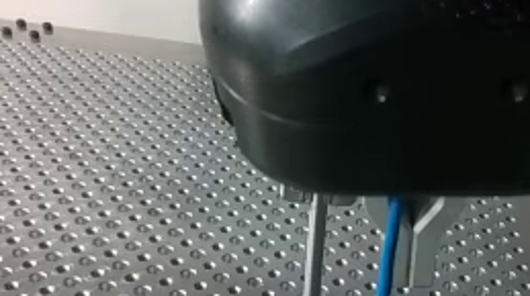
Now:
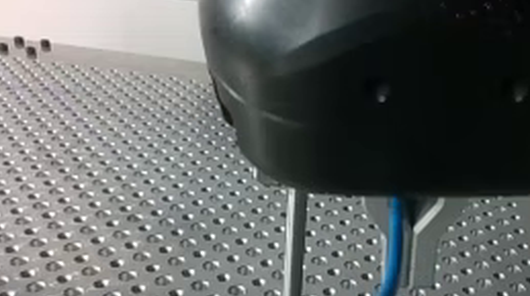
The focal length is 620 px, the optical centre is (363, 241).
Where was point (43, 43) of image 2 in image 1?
[46, 27]
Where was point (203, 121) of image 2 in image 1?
[209, 109]
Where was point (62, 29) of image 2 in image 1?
[55, 1]
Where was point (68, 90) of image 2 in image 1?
[76, 78]
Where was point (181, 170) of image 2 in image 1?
[192, 161]
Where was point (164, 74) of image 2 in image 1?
[167, 58]
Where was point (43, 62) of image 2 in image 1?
[48, 47]
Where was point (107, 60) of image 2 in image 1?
[110, 44]
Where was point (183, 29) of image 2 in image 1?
[176, 1]
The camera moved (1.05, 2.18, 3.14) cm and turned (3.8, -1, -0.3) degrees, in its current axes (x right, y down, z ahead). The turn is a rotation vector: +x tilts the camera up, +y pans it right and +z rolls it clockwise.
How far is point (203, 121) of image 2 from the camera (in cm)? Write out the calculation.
Match in image 1: (209, 109)
Lens distortion: small
Corrected for the turn = (209, 109) rotated by (-3.8, 1, 0.3) degrees = (223, 151)
Parallax in y = 151 - 121 = 30 px
Pixels from centre = 151 - 241 = -90 px
Depth = (focal length * move down - pixels from centre * move ahead) / parallax = (620 * 2.18 - (-90) * 3.14) / 30 = (1351.6 - (-282.6)) / 30 = 1634.2 / 30 = 54.5 cm
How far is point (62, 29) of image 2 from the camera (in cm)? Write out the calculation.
Match in image 1: (55, 1)
Lens distortion: small
Corrected for the turn = (55, 1) rotated by (-3.8, 1, 0.3) degrees = (76, 47)
Parallax in y = 47 - 29 = 18 px
Pixels from centre = 47 - 241 = -194 px
Depth = (focal length * move down - pixels from centre * move ahead) / parallax = (620 * 2.18 - (-194) * 3.14) / 18 = (1351.6 - (-609.16)) / 18 = 1960.76 / 18 = 108.9 cm
